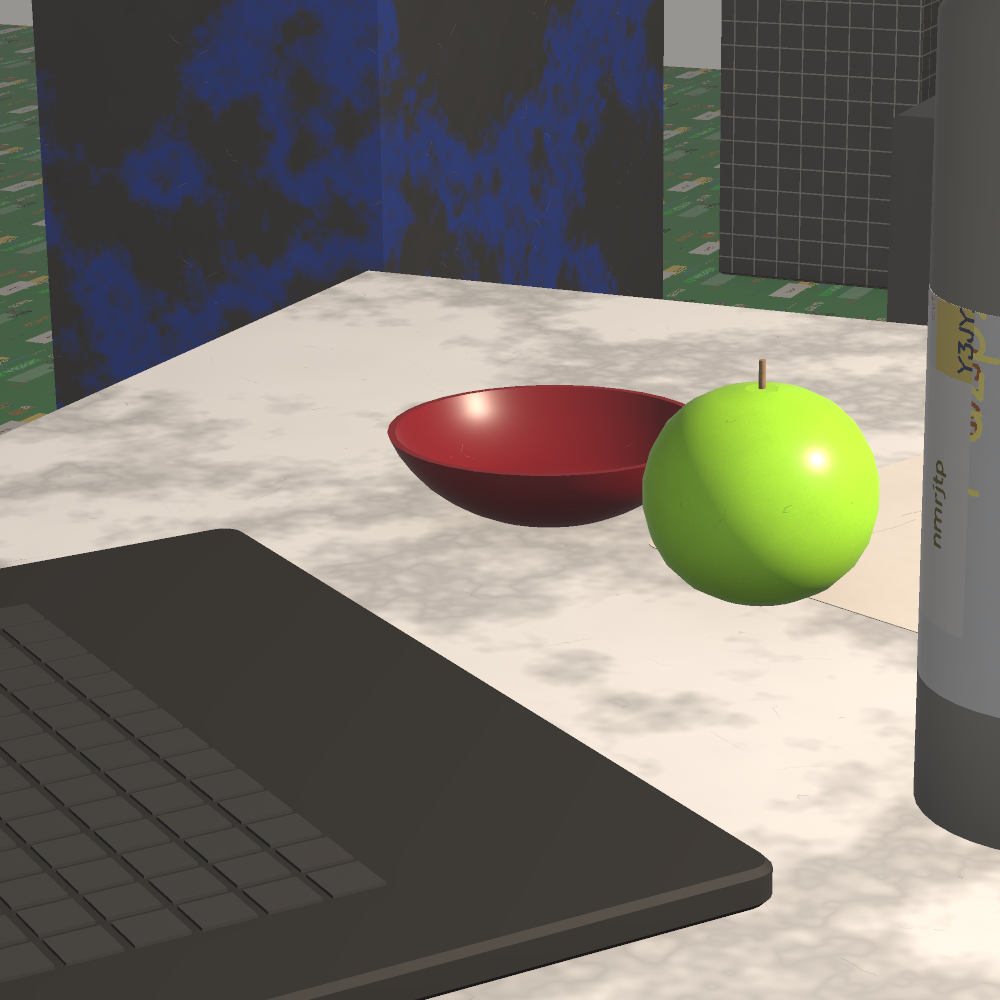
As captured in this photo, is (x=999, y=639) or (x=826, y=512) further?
(x=826, y=512)

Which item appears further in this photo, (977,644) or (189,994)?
(977,644)

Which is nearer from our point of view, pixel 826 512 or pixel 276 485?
pixel 826 512

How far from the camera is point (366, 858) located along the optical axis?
0.81m

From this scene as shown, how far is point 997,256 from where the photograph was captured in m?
0.79

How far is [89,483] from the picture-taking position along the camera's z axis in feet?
3.89

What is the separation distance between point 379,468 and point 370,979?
477mm

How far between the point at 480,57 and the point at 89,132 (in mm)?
339

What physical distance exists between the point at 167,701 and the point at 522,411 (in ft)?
1.02

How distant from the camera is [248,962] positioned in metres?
0.75

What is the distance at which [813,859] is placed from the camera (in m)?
0.83

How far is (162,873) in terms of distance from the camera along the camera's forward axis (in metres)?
0.80

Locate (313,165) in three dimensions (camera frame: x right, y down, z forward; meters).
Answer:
(-0.152, -0.273, 2.409)

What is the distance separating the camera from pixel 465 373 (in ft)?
4.40

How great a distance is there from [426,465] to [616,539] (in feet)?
0.25

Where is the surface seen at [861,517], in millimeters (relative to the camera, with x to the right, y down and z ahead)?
(124, 6, 1010)

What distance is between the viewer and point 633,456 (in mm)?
1175
